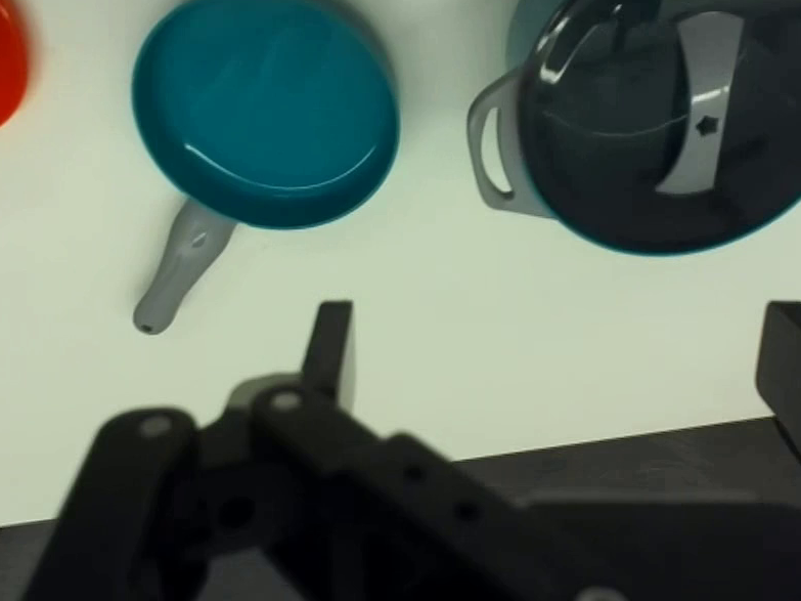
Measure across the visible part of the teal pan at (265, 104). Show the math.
Actual size ≈ 11.0 cm
Edge pixels: (152, 157), (395, 154)
Size in the image = sqrt((395 - 152)^2 + (157 - 154)^2) = 243 px
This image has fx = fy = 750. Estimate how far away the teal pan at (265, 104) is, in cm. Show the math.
Distance = focal length * actual size / size in the image = 750 * 11.0 / 243 = 34.0 cm
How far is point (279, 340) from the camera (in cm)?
43.2
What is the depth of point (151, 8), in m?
0.321
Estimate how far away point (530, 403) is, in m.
0.461
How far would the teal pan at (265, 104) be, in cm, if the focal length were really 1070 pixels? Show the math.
Distance = focal length * actual size / size in the image = 1070 * 11.0 / 243 = 48.4 cm
